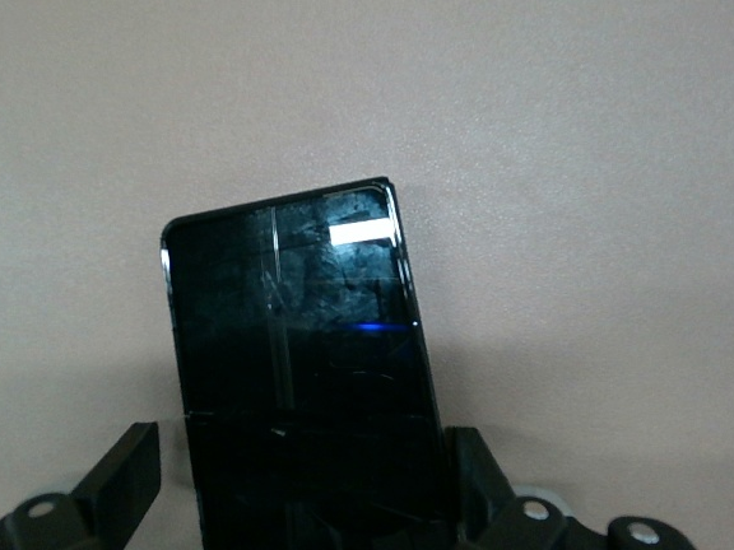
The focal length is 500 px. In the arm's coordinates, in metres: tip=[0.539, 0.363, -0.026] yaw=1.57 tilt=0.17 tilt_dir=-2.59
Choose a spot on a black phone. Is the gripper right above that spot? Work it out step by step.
Black phone: at (316, 447)
Where the gripper would land: (305, 436)
Error right in the picture ≈ 0.009 m
Error up in the picture ≈ 0.008 m, ignoring height (the point only appears below the landing spot because of the viewpoint)
Picture right, in the arm's axes = (cos(yaw), sin(yaw)) = (cos(1.57), sin(1.57)) = (0.001, 1.000)
Picture up, in the arm's axes = (-sin(yaw), cos(yaw)) = (-1.000, 0.001)
Move = error right × picture right + error up × picture up = 0.009 × (0.001, 1.000) + 0.008 × (-1.000, 0.001) = (-0.008, 0.009) m
Target = tip + move = (0.539, 0.363) + (-0.008, 0.009) = (0.531, 0.372) m
Length of the move = √((-0.008)² + 0.009²) = 0.012 m
Lined up (within 0.02 m)? 0.012 < 0.02, so yes
